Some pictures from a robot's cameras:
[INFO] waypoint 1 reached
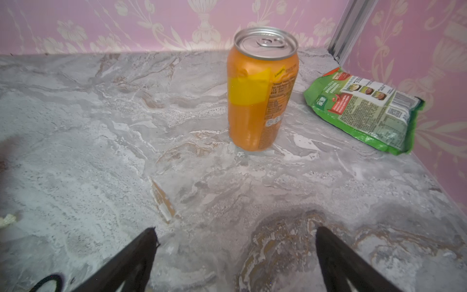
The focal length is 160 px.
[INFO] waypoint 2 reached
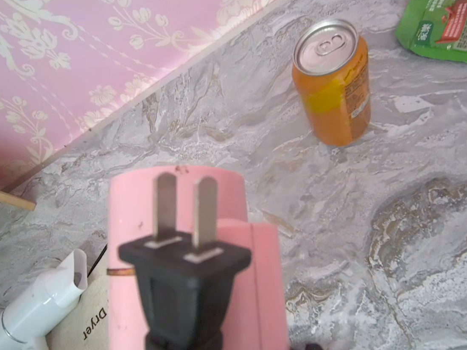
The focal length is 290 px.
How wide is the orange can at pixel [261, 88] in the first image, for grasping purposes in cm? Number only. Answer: 5.9
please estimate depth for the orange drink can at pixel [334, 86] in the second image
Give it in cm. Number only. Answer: 24.0
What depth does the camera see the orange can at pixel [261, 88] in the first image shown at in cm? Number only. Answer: 13.4
